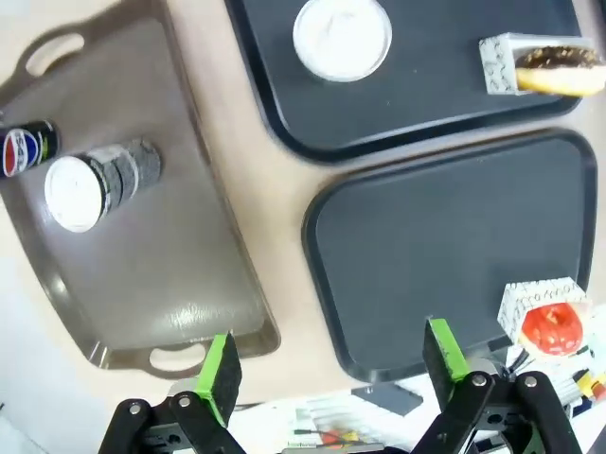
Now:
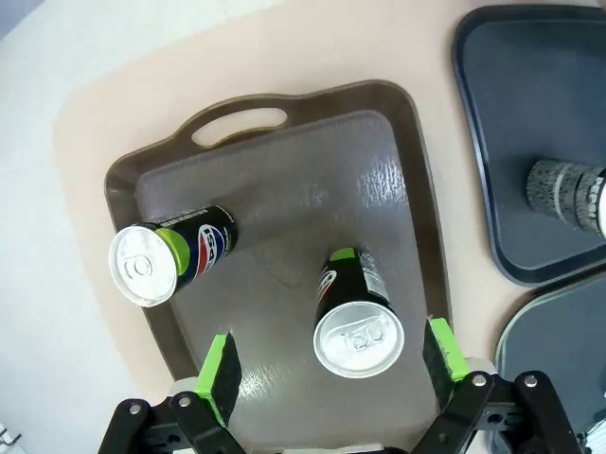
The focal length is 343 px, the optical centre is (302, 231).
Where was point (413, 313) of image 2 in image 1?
[205, 198]
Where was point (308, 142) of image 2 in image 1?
[101, 54]
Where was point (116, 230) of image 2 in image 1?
out of view
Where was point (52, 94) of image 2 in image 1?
out of view
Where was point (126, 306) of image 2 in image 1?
[6, 221]
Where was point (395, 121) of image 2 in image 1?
[164, 20]
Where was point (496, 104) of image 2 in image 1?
out of view
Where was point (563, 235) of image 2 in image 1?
[371, 109]
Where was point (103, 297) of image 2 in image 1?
out of view
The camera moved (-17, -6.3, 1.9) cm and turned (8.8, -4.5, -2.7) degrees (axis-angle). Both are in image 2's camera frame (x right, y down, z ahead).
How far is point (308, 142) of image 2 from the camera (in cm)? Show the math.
Match in image 1: (101, 54)
Lens distortion: too large to triangulate
Depth: about 28.0 cm
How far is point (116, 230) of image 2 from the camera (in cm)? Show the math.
Match in image 1: out of view, so can't triangulate
Depth: about 29.7 cm
